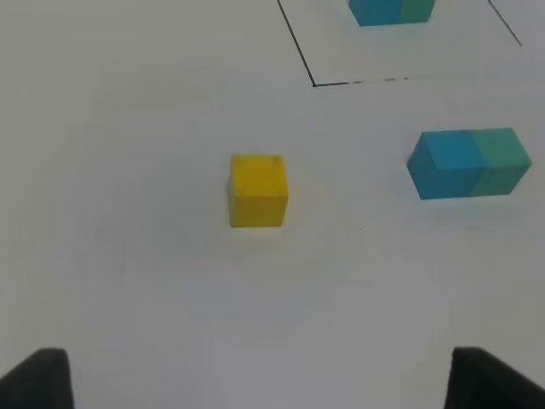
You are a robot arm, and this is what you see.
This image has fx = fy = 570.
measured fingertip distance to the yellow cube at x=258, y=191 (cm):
29.4
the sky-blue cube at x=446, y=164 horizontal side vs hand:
right
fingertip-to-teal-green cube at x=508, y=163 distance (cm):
39.3
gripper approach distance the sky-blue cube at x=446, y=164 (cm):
32.9
